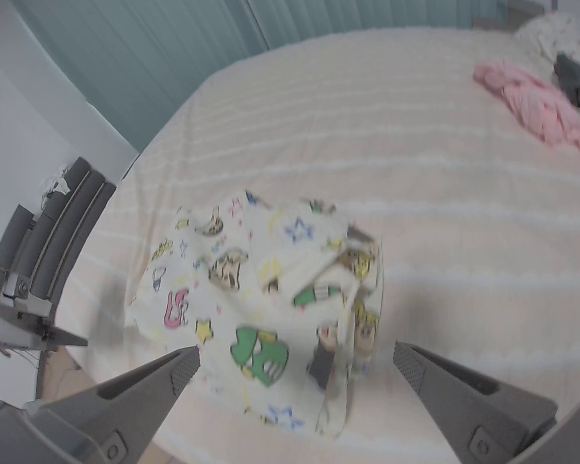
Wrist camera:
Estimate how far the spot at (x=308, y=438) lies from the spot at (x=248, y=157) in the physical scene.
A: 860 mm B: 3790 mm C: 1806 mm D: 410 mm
D
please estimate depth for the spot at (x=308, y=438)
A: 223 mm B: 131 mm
B
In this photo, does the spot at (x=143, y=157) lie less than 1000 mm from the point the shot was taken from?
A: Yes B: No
A
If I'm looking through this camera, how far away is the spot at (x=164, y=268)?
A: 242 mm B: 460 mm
A
